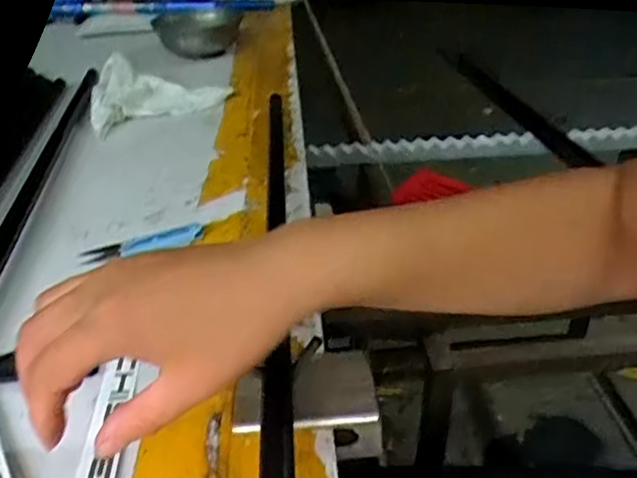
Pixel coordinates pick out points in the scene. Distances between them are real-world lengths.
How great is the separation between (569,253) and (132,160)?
0.474 m

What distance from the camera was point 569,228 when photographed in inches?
12.32

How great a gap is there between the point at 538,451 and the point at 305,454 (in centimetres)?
94.7

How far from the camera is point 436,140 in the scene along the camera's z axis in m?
0.934

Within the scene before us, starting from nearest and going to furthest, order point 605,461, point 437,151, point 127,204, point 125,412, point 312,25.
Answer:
point 125,412
point 127,204
point 437,151
point 605,461
point 312,25

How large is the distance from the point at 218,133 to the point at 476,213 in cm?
42.8

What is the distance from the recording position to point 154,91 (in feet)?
2.516

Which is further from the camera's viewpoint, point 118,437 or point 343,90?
point 343,90

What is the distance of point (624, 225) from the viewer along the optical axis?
0.311 meters

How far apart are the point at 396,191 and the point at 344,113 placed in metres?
0.461

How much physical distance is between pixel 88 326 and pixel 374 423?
0.560 ft

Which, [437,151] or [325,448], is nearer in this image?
[325,448]

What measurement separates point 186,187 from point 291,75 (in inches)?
13.72

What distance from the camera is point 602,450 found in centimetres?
113.2

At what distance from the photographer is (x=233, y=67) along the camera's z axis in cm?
91.2

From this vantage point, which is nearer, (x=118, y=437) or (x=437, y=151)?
(x=118, y=437)

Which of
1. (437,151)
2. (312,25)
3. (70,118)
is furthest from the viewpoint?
(312,25)

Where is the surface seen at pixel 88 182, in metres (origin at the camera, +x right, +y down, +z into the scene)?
(-0.231, -0.057, 0.581)

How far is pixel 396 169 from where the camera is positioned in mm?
1034

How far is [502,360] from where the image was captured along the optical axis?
1.954 ft

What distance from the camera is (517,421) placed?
1.159 metres

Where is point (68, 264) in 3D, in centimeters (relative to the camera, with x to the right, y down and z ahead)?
(-20.7, 2.1, 47.9)

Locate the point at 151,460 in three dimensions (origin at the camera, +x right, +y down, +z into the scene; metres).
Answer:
(-0.091, 0.121, 0.317)
